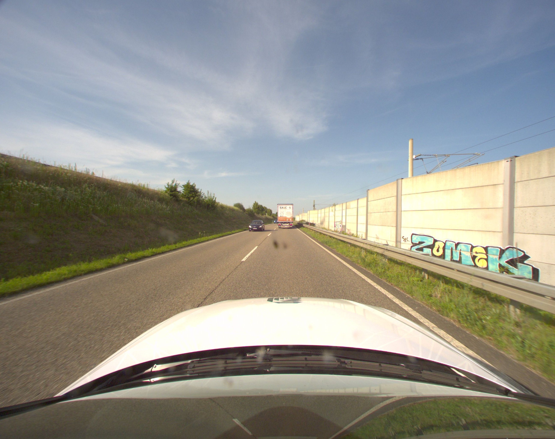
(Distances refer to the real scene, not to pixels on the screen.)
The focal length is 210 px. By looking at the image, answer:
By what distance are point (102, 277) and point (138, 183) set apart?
19467 millimetres

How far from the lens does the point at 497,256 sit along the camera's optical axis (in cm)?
889

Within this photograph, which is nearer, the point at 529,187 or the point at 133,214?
the point at 529,187

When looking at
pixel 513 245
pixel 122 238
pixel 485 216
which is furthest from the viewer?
pixel 122 238

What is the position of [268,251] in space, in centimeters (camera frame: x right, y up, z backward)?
(-63, -156, -996)

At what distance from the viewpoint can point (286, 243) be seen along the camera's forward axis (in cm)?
1327

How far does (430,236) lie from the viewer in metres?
11.5

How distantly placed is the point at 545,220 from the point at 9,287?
1540 cm

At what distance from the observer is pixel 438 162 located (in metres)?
15.0

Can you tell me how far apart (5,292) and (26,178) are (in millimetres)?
10957

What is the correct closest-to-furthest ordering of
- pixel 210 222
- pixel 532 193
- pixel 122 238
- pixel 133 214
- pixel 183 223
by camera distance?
pixel 532 193 < pixel 122 238 < pixel 133 214 < pixel 183 223 < pixel 210 222

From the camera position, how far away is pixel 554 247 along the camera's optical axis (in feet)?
23.3

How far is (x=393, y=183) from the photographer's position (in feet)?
46.1

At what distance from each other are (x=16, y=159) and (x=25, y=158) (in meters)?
0.79

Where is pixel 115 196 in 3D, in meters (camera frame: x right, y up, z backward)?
(-12.51, 1.66, -15.63)

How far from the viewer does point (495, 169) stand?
355 inches

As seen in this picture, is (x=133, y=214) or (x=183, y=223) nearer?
(x=133, y=214)

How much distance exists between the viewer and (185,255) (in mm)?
8595

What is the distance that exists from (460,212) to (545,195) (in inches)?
114

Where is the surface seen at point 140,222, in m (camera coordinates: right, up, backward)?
(-10.07, -0.32, -14.83)

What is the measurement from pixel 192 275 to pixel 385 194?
14.2 metres

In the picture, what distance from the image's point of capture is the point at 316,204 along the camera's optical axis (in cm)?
6557
